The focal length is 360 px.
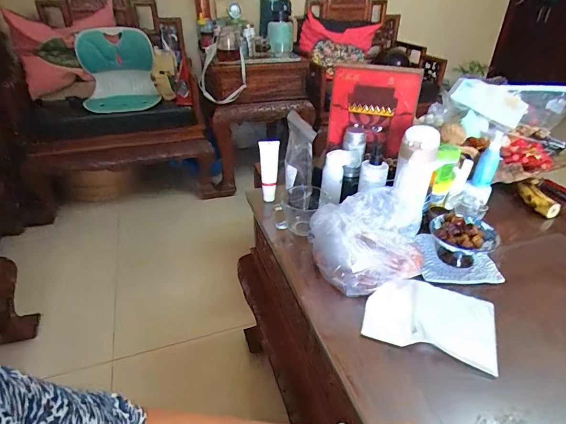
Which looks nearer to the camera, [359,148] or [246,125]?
[359,148]

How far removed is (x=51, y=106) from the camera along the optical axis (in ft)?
6.31

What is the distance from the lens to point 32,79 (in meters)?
1.88

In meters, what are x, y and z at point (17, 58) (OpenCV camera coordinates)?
(-1.435, -0.831, 1.957)

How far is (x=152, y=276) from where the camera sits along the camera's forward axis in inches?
64.74

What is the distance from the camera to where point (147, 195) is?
208.2cm

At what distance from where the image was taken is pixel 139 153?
75.87 inches

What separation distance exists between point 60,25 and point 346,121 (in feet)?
6.69

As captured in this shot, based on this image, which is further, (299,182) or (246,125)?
(246,125)

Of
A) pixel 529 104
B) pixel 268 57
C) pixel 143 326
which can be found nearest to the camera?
pixel 529 104

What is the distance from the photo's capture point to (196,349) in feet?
4.11

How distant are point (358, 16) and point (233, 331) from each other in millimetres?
1829

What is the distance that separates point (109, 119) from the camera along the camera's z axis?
1.83 m

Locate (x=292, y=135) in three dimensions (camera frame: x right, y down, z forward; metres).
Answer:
(0.023, -0.182, 0.864)

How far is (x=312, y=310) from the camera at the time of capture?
720 millimetres

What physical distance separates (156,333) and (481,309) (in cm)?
129.3

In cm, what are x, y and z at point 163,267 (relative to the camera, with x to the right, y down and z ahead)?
(-54.2, 25.1, 164.7)

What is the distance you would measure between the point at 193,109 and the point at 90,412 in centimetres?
175.3

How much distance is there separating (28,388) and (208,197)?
191.6 centimetres

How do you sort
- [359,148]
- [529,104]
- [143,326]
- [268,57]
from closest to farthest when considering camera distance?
[359,148]
[529,104]
[143,326]
[268,57]

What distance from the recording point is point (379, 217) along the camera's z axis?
0.63 meters

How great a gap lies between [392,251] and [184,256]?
1.25 metres

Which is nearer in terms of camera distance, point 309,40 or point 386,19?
point 309,40
